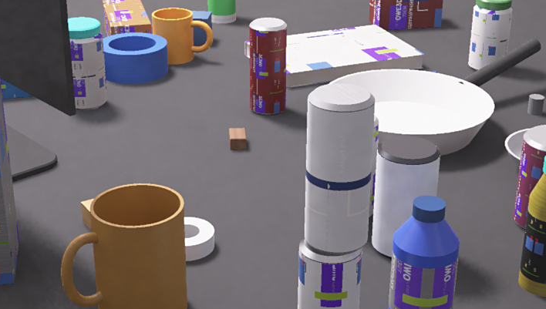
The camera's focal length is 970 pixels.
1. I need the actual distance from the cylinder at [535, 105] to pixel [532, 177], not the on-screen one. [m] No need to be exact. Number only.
0.4
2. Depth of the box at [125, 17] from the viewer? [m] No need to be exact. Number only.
1.7
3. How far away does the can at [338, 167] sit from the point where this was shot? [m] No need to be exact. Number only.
0.8
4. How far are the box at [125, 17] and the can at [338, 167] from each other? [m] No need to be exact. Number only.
1.0
